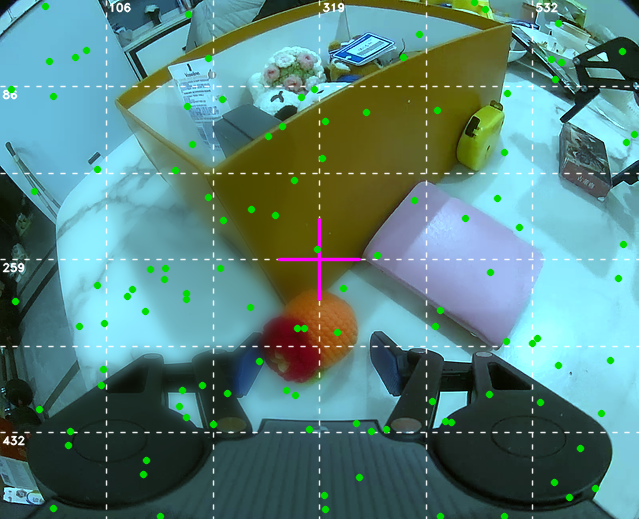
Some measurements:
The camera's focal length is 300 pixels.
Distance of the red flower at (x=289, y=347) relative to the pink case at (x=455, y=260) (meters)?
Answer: The direct distance between the pink case at (x=455, y=260) and the red flower at (x=289, y=347) works out to 0.107 m.
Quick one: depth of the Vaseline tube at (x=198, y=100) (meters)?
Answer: The distance from the camera to the Vaseline tube at (x=198, y=100) is 0.217 m.
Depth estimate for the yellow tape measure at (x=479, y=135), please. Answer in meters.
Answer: In this image, the depth of the yellow tape measure at (x=479, y=135) is roughly 0.181 m.
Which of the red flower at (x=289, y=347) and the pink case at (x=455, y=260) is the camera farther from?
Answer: Comparing the pink case at (x=455, y=260) and the red flower at (x=289, y=347), the more distant object is the pink case.
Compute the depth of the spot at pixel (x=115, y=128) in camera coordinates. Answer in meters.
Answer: The distance between the lens and the spot at pixel (x=115, y=128) is 1.286 m.
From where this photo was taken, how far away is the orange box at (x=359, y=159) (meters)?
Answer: From where the picture was taken, the orange box at (x=359, y=159) is about 0.132 m away.
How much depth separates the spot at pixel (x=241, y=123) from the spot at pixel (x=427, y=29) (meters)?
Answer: Behind the spot at pixel (x=241, y=123), at a greater camera distance, sits the spot at pixel (x=427, y=29), by 0.056 m.
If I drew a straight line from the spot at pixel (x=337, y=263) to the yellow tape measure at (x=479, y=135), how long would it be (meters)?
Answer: The spot at pixel (x=337, y=263) and the yellow tape measure at (x=479, y=135) are 0.143 m apart.
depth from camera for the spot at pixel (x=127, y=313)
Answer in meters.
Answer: The image puts the spot at pixel (x=127, y=313) at a depth of 0.210 m.
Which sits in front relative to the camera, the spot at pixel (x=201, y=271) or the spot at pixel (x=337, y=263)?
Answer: For the spot at pixel (x=201, y=271) versus the spot at pixel (x=337, y=263), closer to the camera is the spot at pixel (x=337, y=263).
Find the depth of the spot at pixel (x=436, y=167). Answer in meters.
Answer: In this image, the depth of the spot at pixel (x=436, y=167) is roughly 0.198 m.
